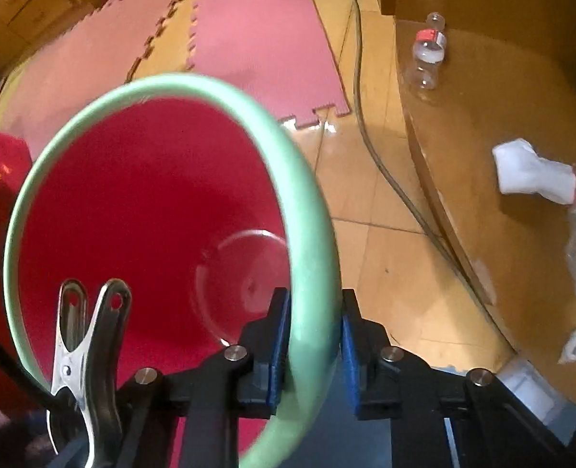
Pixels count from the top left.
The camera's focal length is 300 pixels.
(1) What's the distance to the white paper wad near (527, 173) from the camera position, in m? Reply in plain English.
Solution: The white paper wad near (527, 173) is at a depth of 0.171 m.
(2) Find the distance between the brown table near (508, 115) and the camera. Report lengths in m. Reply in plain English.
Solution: The scene depth at the brown table near (508, 115) is 0.205 m.
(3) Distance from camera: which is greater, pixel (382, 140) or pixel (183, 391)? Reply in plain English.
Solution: Between pixel (382, 140) and pixel (183, 391), the more distant from the lens is pixel (382, 140).
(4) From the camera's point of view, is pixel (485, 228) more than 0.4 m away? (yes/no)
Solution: No
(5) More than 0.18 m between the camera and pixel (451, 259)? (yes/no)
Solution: Yes
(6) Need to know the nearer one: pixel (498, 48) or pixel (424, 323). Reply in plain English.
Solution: Looking at pixel (498, 48) and pixel (424, 323), what sits nearer the lens is pixel (498, 48).
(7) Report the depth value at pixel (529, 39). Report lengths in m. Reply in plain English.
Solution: Looking through the camera, pixel (529, 39) is about 0.188 m away.
